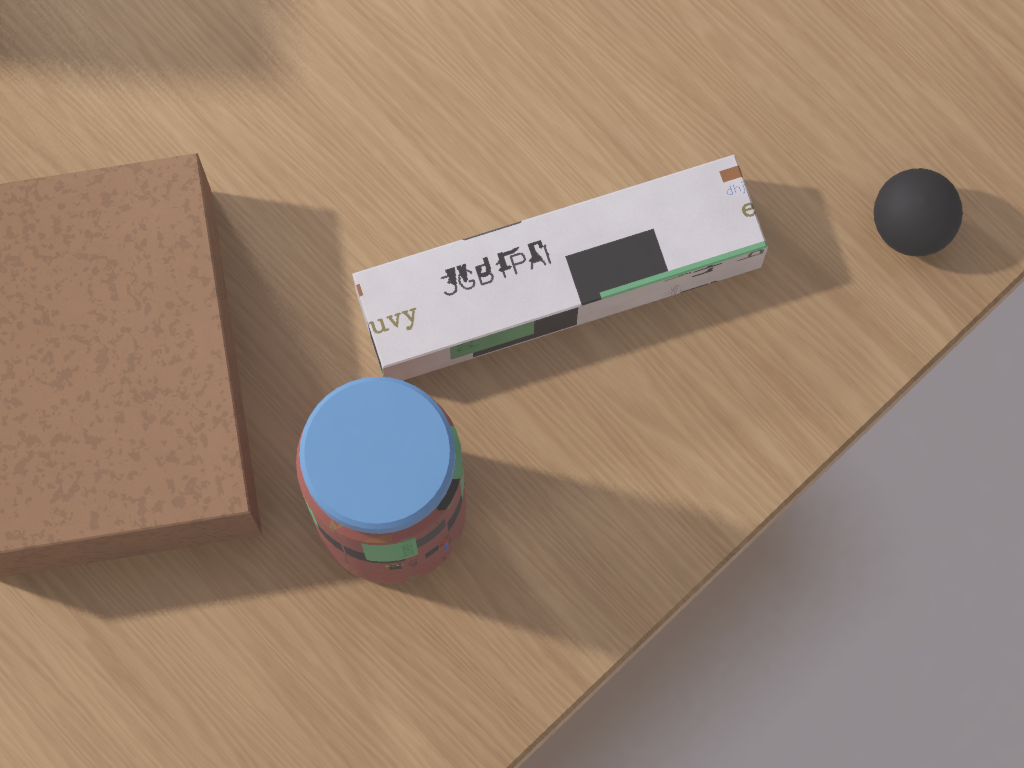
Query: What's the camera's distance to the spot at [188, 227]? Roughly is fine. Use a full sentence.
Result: The distance from the camera to the spot at [188, 227] is 1.2 metres.
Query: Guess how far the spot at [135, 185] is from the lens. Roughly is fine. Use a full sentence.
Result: Relative to the camera, the spot at [135, 185] sits at a depth of 1.2 metres.
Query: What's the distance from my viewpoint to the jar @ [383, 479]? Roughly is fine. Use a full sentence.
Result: From the lens, the jar @ [383, 479] is about 1.1 metres away.
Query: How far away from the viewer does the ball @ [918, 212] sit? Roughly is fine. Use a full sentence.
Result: The scene depth at the ball @ [918, 212] is 1.3 metres.
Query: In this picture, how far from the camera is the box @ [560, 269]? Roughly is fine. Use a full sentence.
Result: The distance from the camera to the box @ [560, 269] is 1.2 metres.
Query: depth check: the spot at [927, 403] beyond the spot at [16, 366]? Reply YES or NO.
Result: YES.
